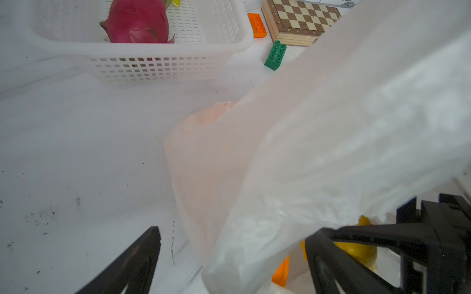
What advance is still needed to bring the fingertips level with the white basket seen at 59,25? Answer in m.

0.186 m.

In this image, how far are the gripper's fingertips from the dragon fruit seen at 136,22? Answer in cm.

27.8 cm.

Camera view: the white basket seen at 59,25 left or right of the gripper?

Left.

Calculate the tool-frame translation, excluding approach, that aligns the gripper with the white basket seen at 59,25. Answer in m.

Left by 0.214 m and up by 0.119 m.

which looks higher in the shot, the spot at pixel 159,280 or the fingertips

The fingertips.

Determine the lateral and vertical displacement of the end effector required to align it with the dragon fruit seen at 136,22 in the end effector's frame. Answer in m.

Left by 0.130 m and up by 0.124 m.

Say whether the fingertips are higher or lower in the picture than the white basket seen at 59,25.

Lower.

